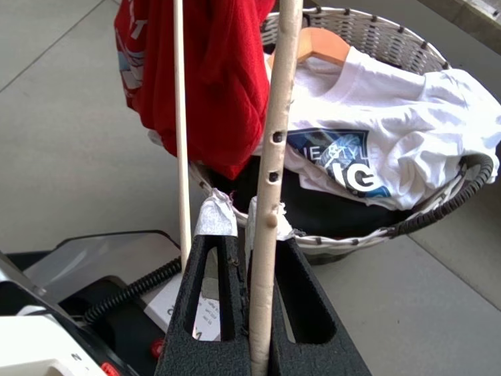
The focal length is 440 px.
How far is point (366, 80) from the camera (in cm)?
57.9
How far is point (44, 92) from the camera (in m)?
1.001
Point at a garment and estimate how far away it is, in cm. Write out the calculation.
Position in the image: (387, 124)
Endpoints: (380, 205), (407, 72)
Apparent span = sqrt((407 - 380)^2 + (205 - 72)^2) = 136 px
True span: about 18.0 cm
Depth = focal length * true span / apparent span = 440 * 18.0 / 136 = 58.2 cm
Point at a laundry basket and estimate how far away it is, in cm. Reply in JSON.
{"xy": [375, 35], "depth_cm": 61.8}
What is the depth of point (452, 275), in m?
0.833
